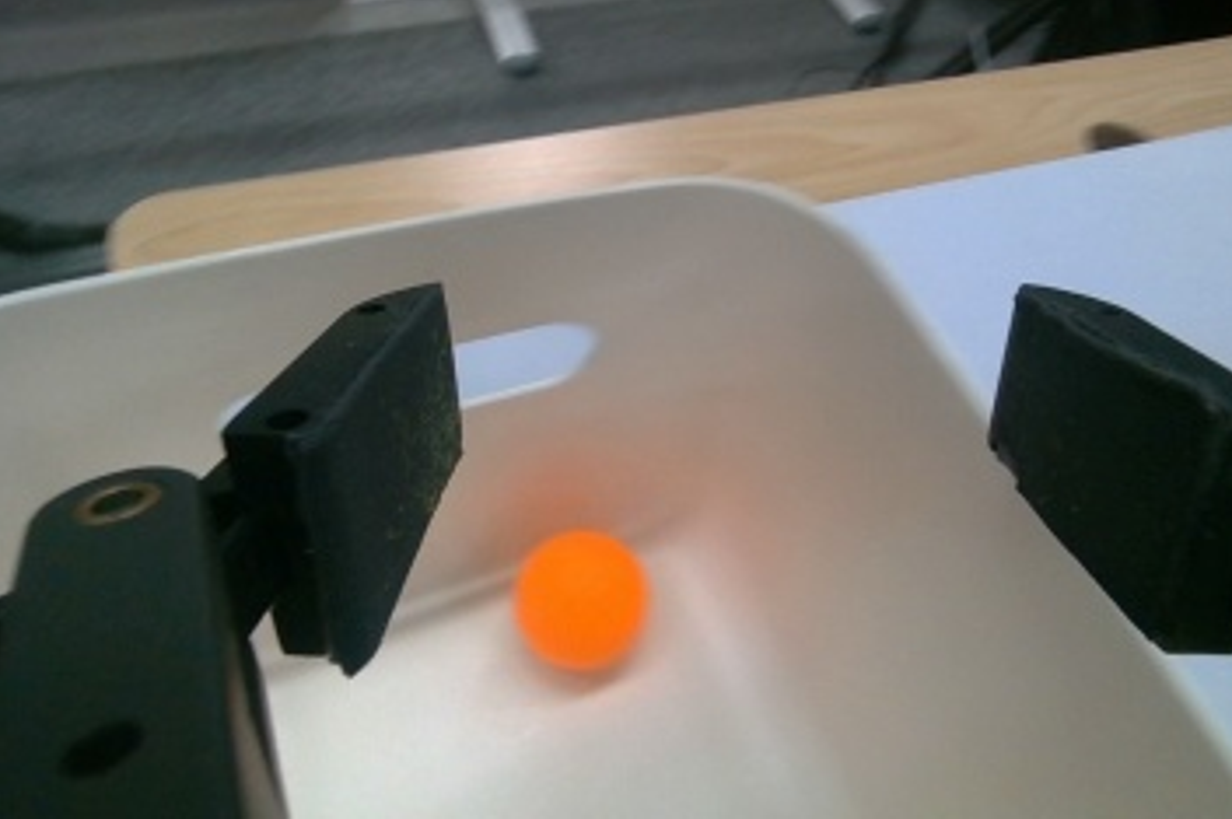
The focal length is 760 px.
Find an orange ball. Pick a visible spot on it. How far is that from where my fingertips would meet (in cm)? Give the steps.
Where the fingertips would meet: pixel (712, 366), depth ≈ 10.8 cm
Orange ball: pixel (582, 582), depth ≈ 22.8 cm
Ahead = object depth − fingertip depth = 22.8 − 10.8 = 12.0 cm
Right of the fingertips ≈ -3.4 cm
Down from the fingertips ≈ 6.0 cm
Distance = √(ahead² + right² + down²) = √(12.0² + (-3.4)² + 6.0²) = 13.8 cm
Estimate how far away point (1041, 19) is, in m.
1.455
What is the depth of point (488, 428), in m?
0.202
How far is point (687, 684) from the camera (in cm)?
24.4
